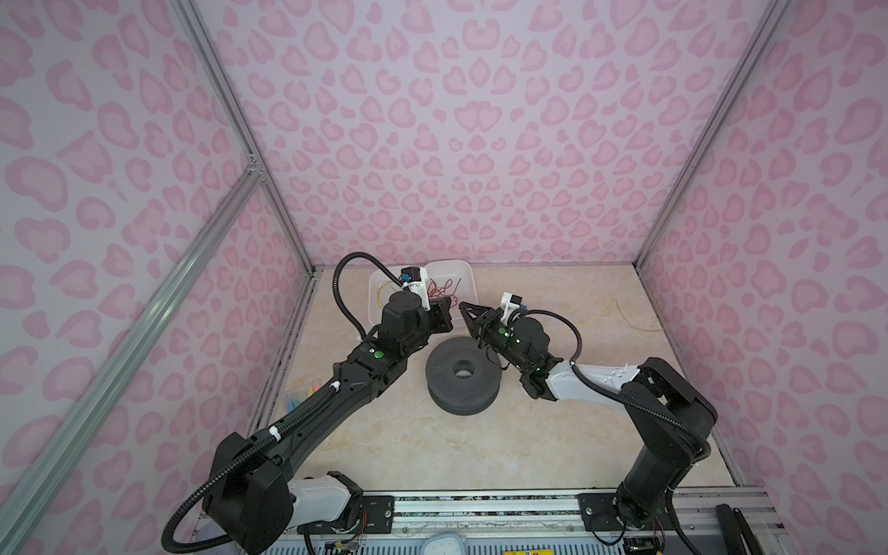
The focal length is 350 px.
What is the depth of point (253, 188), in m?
0.889
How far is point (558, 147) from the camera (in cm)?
94.9
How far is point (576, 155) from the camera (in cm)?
96.5
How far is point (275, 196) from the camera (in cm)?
101.5
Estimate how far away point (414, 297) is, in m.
0.607
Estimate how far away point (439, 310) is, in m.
0.683
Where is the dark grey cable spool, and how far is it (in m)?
(469, 390), 0.863 m
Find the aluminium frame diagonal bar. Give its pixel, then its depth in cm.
(163, 304), 62.8 cm
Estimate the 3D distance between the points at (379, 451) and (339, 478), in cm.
18.4
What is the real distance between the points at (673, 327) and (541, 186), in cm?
61.4
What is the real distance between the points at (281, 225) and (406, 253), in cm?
40.3
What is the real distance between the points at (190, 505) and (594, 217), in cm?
114.8
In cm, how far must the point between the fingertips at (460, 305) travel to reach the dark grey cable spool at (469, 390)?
21.9
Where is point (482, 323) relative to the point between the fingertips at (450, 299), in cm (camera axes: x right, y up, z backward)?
6.8, -5.1, 5.7
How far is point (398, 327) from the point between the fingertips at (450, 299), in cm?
23.5
